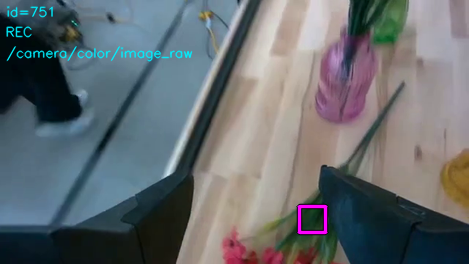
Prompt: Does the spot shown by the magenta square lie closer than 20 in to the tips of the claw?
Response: Yes.

